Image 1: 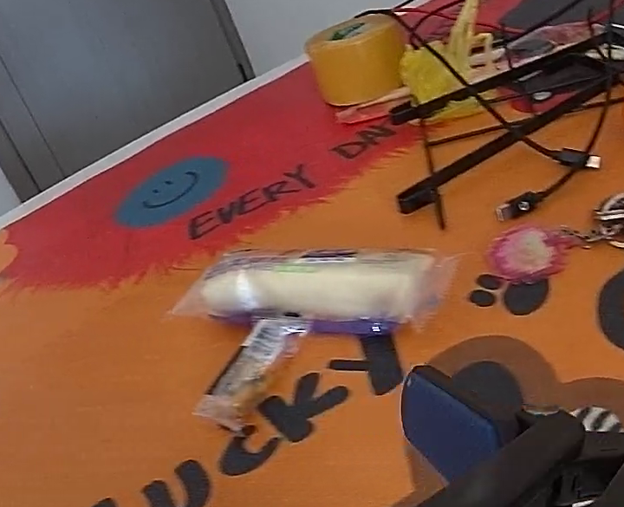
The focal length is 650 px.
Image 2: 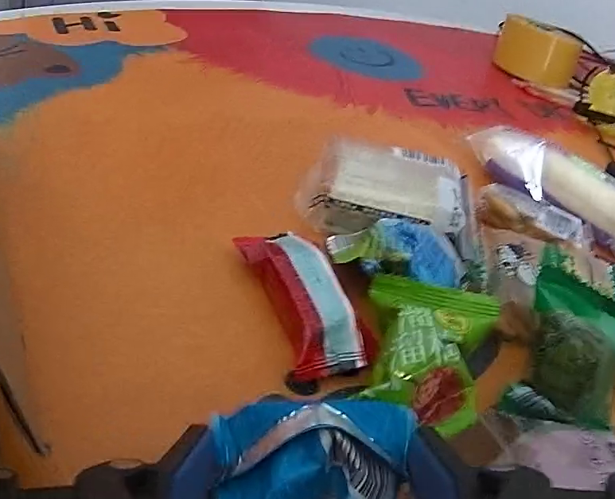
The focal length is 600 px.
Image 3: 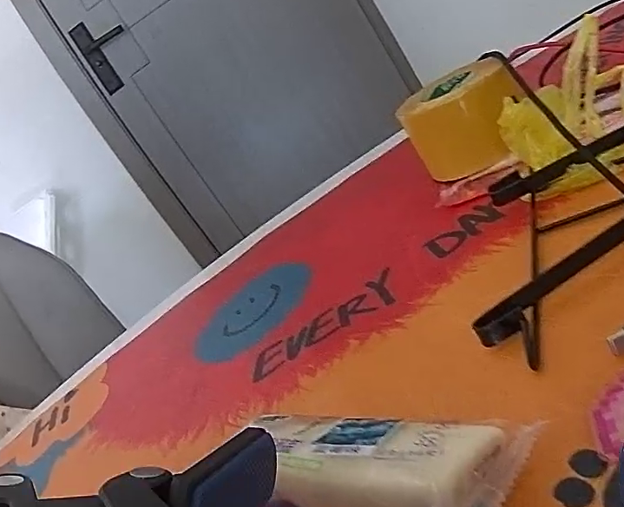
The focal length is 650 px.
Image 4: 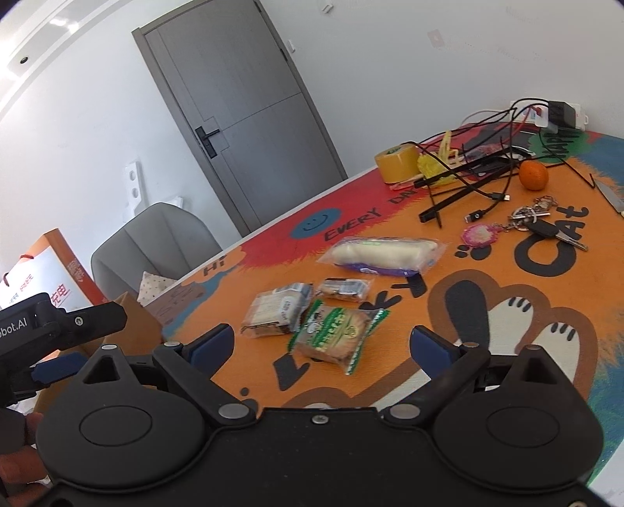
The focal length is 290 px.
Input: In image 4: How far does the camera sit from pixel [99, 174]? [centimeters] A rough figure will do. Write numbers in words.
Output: One hundred forty-nine centimetres
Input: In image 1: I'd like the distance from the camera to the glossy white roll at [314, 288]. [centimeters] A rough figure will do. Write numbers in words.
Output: Thirty centimetres
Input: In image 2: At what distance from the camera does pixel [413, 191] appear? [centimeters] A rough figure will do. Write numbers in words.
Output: Twenty-four centimetres
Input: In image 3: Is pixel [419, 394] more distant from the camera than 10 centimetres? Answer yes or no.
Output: Yes
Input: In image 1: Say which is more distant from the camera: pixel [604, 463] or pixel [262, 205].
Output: Pixel [262, 205]
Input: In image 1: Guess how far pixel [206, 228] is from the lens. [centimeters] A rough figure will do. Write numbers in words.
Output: Forty-three centimetres
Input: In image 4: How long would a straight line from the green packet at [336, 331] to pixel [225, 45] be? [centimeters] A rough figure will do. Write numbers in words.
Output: Two hundred one centimetres
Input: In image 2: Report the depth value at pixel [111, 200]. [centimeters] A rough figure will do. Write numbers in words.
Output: Twenty-four centimetres
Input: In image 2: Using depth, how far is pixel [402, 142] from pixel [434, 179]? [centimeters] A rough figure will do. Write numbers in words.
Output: Nine centimetres
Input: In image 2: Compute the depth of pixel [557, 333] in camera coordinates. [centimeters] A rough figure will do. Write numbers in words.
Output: Eighteen centimetres
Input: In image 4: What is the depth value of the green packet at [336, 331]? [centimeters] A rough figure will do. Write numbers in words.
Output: Twenty-three centimetres
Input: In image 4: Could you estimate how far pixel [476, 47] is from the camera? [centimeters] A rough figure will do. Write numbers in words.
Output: Fifty centimetres
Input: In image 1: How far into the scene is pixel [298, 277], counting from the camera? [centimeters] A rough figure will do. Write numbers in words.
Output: Thirty-one centimetres
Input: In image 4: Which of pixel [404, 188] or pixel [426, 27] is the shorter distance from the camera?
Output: Pixel [404, 188]
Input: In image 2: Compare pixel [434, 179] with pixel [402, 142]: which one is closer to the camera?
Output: Pixel [434, 179]
